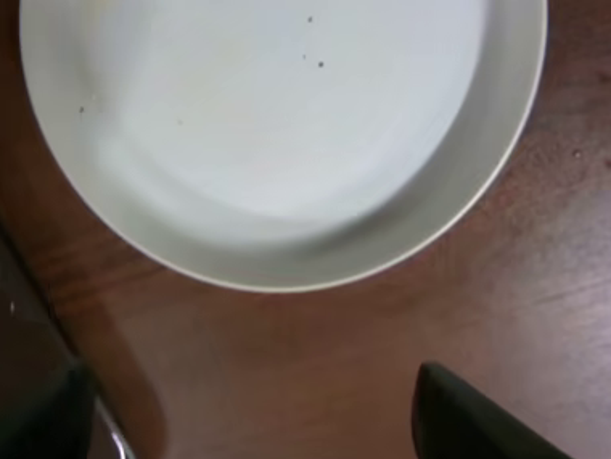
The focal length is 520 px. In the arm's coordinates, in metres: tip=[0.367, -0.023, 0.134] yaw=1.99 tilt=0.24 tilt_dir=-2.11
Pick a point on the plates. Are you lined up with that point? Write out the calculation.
Plates: pixel (278, 68)
Where the gripper would land: (295, 201)
Gap right in the picture ≈ -0.009 m
Gap up in the picture ≈ 0.056 m
Picture right, in the arm's axes = (cos(yaw), sin(yaw)) = (cos(1.99), sin(1.99)) = (-0.407, 0.913)
Picture up, in the arm's axes = (-sin(yaw), cos(yaw)) = (-0.913, -0.407)
Move = gap right * picture right + gap up * picture up = -0.009 * (-0.407, 0.913) + 0.056 * (-0.913, -0.407) = (-0.047, -0.031) m
New position = tip + move = (0.367, -0.023) + (-0.047, -0.031) = (0.320, -0.054) m
Length of the move = sqrt((-0.047)^2 + (-0.031)^2) = 0.056 m
Lined up (within 0.02 m)? 0.056 >= 0.02, so no
